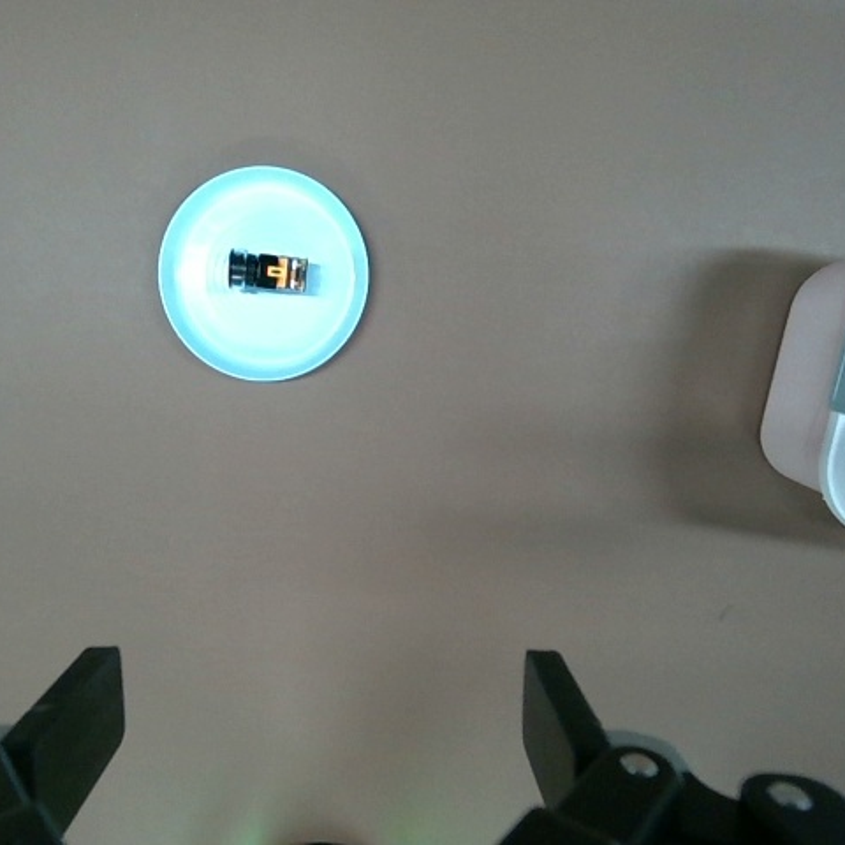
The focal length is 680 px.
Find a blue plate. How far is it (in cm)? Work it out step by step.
Position in the image: (264, 335)
Opposite edges: (263, 168), (263, 381)
Size in pixels = 381 − 168 = 213 px
Actual size ≈ 18.4 cm
Distance from the camera = focal length × actual size ÷ size in pixels = 680 × 18.4 ÷ 213 = 58.7 cm
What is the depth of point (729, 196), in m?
0.595
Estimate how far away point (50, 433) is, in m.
0.641
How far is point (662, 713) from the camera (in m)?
0.670
